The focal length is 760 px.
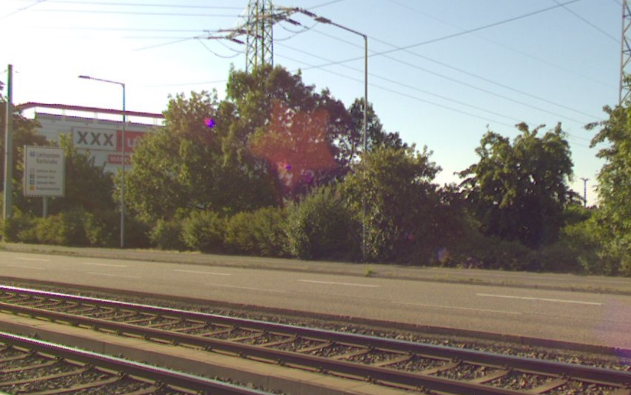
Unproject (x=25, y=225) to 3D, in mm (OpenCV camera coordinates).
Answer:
(-19043, 1783, 51676)

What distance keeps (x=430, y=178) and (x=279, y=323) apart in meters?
17.4

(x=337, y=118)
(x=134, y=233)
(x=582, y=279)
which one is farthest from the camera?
(x=337, y=118)

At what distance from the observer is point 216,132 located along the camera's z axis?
52098 millimetres

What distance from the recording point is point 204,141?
46226mm

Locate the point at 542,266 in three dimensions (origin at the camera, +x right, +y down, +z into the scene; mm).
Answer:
(7001, 2076, 23093)

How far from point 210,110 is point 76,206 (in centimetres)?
1401

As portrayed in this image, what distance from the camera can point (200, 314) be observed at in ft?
42.9

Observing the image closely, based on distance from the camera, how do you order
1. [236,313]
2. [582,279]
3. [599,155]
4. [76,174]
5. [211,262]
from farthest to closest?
[76,174]
[211,262]
[599,155]
[582,279]
[236,313]

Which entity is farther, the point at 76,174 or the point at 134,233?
the point at 76,174

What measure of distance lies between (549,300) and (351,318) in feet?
19.7

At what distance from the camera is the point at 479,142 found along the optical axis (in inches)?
1446

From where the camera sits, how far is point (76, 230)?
1737 inches

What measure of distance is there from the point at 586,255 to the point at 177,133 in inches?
1205

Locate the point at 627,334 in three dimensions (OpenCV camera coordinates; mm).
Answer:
(4282, 1830, 10207)

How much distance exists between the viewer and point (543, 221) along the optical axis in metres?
33.5

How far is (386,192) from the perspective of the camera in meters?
27.4

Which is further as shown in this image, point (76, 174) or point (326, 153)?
point (76, 174)

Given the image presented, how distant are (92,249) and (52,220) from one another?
523cm

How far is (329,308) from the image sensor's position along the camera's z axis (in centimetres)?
1403

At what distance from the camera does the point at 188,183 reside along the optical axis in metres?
44.0

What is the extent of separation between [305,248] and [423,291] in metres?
11.8

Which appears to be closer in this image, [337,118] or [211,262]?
[211,262]
